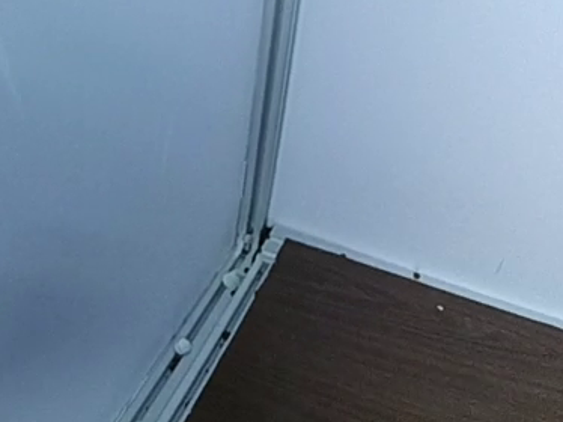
For the log: distance between point <512, 183> and point <289, 95>, in cm?
26.6 cm.
So how far is point <243, 149> from point <438, 244>, in cm?
25.8 cm.
From this vantage point, how far off is point <438, 244>, in cm?
59.1 cm.
What's the distance to point <381, 56> from the camera position, in cm?
49.9 cm.
